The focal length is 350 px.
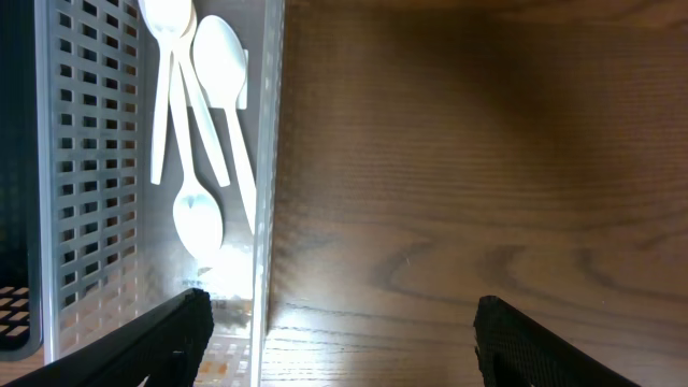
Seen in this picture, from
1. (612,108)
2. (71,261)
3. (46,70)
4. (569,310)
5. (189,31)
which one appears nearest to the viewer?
(46,70)

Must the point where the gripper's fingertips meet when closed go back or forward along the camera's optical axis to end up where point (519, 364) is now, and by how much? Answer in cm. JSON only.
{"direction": "back", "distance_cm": 2.0}

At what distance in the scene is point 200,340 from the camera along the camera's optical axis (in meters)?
0.09

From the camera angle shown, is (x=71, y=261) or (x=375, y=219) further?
(x=375, y=219)

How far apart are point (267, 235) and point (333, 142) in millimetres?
91

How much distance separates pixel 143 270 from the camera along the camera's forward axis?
0.925 ft

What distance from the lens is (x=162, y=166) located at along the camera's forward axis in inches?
10.65

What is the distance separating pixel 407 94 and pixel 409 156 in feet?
0.16

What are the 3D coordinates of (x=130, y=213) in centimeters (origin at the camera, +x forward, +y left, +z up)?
(26.5, 16.1, -1.6)

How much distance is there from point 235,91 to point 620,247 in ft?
1.12

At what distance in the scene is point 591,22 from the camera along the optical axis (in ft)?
0.89

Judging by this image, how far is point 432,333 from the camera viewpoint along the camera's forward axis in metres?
0.30

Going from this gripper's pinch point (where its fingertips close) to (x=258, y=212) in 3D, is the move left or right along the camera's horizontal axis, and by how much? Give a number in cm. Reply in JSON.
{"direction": "left", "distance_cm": 6.5}

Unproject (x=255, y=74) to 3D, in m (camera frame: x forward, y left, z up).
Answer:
(0.265, 0.065, 0.089)

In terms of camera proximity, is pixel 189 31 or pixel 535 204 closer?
pixel 189 31

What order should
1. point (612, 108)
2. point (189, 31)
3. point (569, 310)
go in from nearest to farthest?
1. point (189, 31)
2. point (612, 108)
3. point (569, 310)

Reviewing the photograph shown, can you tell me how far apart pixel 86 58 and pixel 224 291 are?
0.19m

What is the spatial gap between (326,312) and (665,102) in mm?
325

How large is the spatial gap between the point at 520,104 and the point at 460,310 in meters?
0.18

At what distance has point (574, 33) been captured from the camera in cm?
27.1

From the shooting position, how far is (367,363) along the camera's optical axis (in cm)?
30.1

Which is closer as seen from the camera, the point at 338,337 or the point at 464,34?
the point at 464,34

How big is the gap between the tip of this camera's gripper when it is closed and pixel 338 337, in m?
0.22

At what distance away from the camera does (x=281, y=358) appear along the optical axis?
0.30m

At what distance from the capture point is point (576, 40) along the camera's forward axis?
0.27 metres

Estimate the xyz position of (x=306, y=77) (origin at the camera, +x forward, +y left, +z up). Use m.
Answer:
(0.270, 0.026, 0.088)

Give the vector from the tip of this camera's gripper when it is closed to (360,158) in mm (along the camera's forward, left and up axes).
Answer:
(184, -16, 61)
